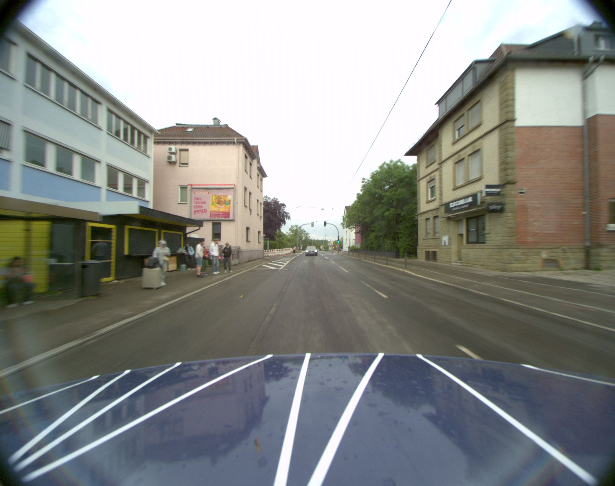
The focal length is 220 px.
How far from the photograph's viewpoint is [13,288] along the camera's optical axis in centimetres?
530

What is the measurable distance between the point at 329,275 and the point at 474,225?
10388 mm

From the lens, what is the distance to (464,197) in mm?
14038

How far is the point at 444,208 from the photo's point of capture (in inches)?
637

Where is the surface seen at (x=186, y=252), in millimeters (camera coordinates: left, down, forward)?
(7277, 401, 12887)

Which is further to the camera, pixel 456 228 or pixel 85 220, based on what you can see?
pixel 456 228

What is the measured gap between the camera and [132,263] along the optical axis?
9395mm

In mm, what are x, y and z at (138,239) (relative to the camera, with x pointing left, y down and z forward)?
(7744, -265, 9828)

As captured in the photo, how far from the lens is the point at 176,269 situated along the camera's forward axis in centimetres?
1242

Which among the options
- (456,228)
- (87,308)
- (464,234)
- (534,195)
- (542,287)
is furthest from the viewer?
(456,228)

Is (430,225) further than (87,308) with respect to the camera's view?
Yes

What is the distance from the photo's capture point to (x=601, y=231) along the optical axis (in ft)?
34.4

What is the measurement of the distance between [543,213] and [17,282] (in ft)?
66.2

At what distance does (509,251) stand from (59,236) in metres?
18.4

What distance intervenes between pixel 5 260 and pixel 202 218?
12117mm

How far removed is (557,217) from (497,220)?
102 inches

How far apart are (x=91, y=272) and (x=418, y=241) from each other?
24.9m

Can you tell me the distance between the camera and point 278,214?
4010cm

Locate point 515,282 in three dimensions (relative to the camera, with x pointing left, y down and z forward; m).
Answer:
(-8.39, 1.52, 8.74)

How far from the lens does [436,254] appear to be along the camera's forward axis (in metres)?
18.2

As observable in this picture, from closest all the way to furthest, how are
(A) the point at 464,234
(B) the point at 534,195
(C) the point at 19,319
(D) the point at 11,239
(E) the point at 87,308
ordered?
1. (C) the point at 19,319
2. (E) the point at 87,308
3. (D) the point at 11,239
4. (B) the point at 534,195
5. (A) the point at 464,234

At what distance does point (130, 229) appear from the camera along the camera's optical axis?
9.36 m
